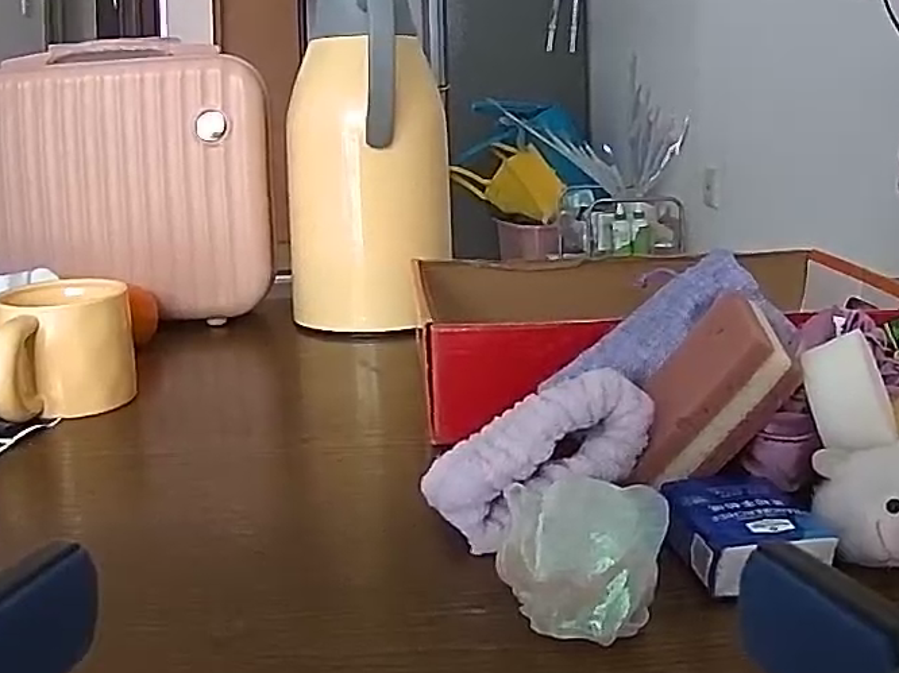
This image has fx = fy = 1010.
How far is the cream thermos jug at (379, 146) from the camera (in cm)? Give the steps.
Actual size ≈ 13.3 cm
Edge pixels: (288, 149), (447, 144)
Size in the image = √((447 - 288)² + (149 - 144)²) = 159 px
Depth = focal length · actual size / size in the image = 1010 · 13.3 / 159 = 84.5 cm
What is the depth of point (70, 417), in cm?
62.7
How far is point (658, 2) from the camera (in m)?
2.594
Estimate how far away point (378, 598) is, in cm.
39.7
